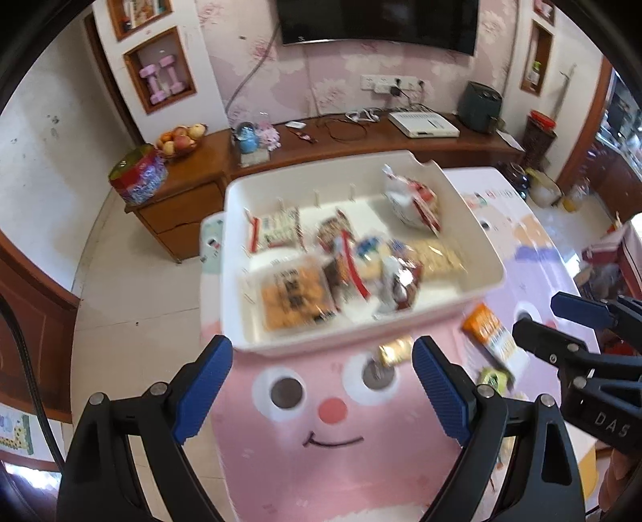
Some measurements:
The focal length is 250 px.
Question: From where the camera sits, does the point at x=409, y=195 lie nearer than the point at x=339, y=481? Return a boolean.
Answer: False

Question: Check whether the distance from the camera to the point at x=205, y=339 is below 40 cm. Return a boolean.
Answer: True

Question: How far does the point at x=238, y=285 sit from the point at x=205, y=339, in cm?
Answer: ~10.2 cm

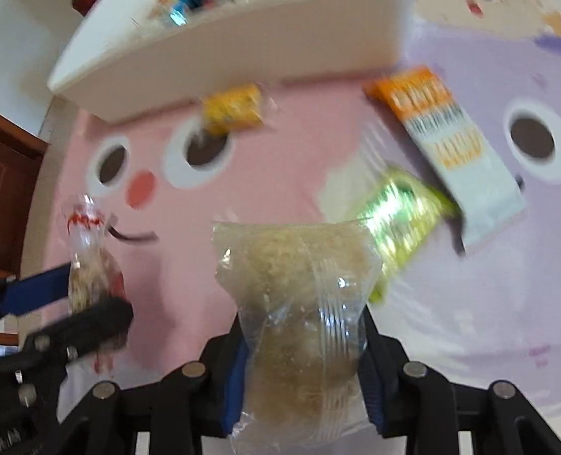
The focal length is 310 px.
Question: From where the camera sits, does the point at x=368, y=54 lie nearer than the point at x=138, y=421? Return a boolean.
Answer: False

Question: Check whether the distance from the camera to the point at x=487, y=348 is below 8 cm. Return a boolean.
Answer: False

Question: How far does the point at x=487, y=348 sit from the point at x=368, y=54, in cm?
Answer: ~20.2 cm

